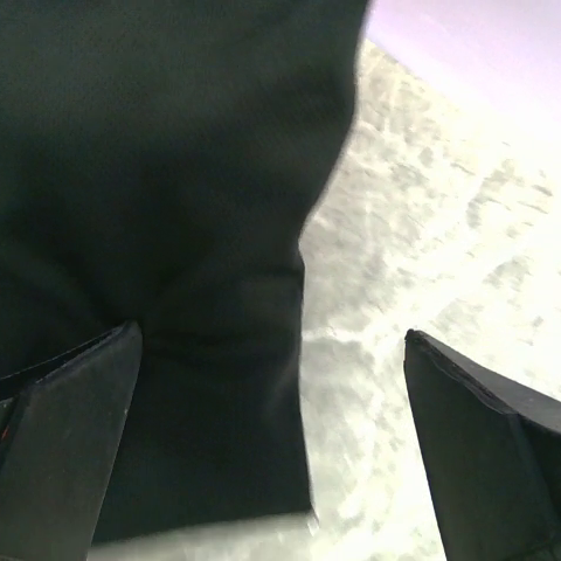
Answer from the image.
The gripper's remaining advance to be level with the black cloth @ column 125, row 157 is 4.1 cm.
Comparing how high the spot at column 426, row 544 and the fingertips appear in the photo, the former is lower.
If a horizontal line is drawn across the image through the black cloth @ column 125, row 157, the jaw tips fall below it.
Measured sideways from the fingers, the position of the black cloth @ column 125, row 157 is 4.6 cm to the left.
